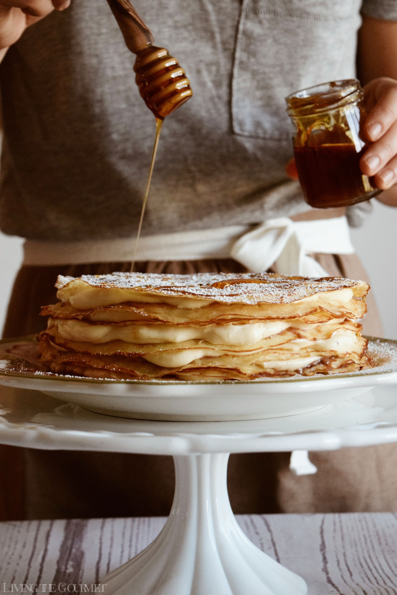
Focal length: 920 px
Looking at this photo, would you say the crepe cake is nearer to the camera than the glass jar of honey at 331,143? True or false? true
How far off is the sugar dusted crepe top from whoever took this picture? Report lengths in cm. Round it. 54cm
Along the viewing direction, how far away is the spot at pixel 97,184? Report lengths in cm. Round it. 82cm
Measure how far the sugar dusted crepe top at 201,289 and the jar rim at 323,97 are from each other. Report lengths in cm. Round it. 21cm
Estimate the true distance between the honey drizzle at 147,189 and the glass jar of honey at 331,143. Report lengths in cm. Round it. 14cm
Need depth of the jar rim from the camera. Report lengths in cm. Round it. 67cm
